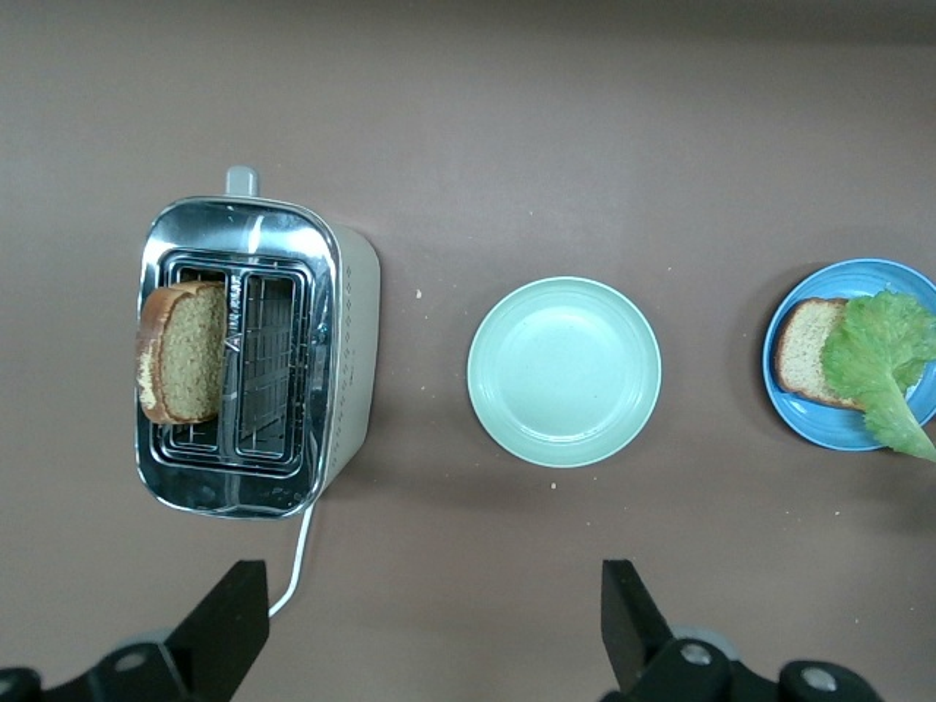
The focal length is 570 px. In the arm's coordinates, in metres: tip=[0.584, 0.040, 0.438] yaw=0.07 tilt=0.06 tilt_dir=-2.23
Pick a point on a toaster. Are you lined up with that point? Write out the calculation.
Toaster: at (344, 366)
Going straight down, the gripper lands at: (480, 361)
Offset right in the image: about -0.106 m
Offset up in the image: about 0.017 m
Image right, in the arm's axes = (cos(yaw), sin(yaw)) = (cos(0.07), sin(0.07)) = (0.998, 0.070)
Image up, in the arm's axes = (-sin(yaw), cos(yaw)) = (-0.070, 0.998)
Move = offset right * image right + offset up * image up = -0.106 * (0.998, 0.070) + 0.017 * (-0.070, 0.998) = (-0.107, 0.010) m
Goal = tip + move = (0.584, 0.040) + (-0.107, 0.010) = (0.477, 0.050) m
Distance to move = sqrt((-0.107)^2 + 0.010^2) = 0.107 m
Lined up (within 0.02 m)? 0.107 >= 0.02, so no
